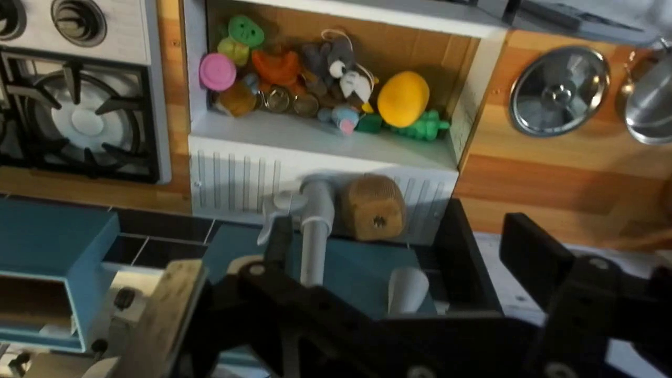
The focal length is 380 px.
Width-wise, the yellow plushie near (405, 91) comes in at 7 centimeters.
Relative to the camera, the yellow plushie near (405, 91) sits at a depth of 46 centimeters.
